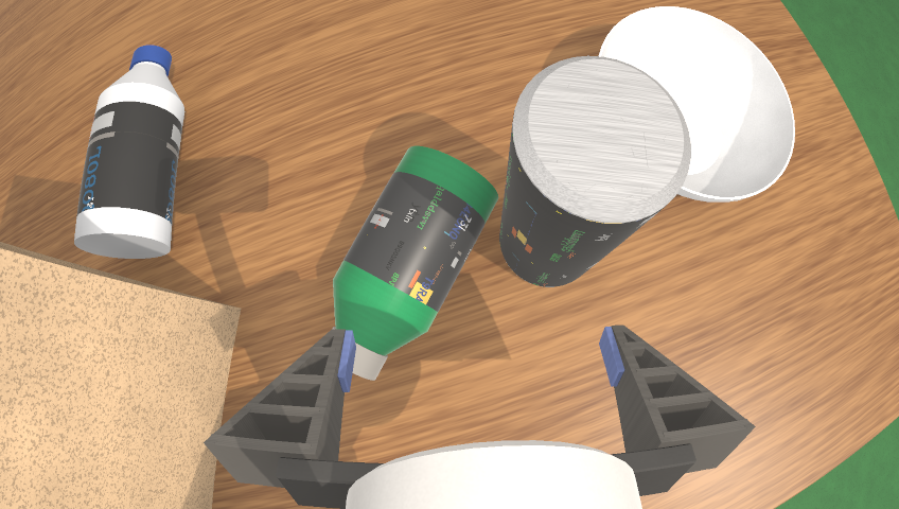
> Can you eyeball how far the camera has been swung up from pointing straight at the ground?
12 degrees.
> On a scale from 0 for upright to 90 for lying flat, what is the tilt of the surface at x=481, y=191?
39 degrees.
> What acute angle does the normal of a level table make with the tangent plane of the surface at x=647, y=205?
45 degrees.
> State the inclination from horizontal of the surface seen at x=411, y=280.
29 degrees.
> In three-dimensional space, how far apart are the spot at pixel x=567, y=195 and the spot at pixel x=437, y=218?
0.094 metres.
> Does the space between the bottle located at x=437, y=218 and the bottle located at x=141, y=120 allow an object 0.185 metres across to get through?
No.
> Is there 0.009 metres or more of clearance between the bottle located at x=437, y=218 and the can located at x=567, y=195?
No.
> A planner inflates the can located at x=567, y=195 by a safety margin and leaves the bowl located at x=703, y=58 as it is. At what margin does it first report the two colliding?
0.023 metres.
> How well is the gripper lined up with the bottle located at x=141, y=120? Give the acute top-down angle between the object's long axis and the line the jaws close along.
86 degrees.
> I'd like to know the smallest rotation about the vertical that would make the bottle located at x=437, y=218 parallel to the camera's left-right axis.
62 degrees.
